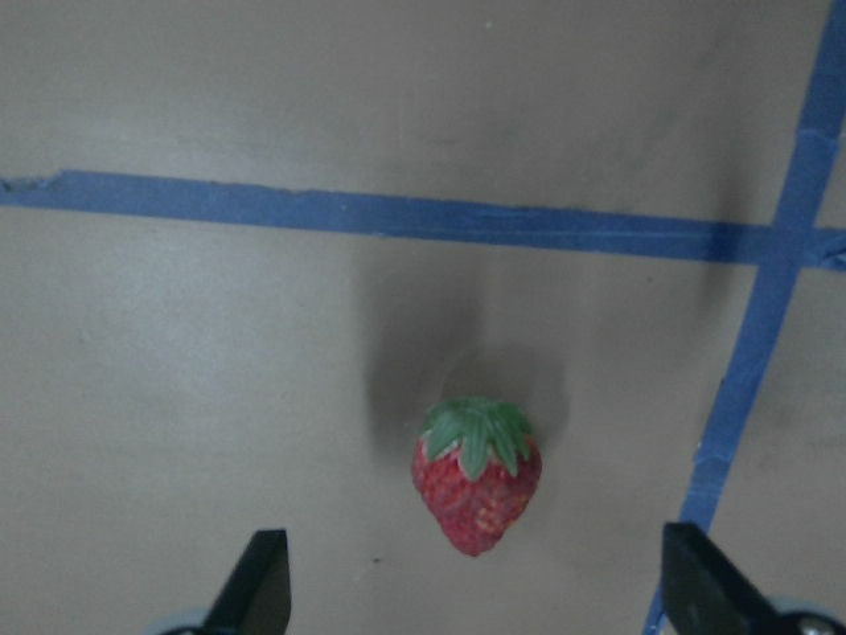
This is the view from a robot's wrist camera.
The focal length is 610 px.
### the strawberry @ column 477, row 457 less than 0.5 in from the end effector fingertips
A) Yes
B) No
B

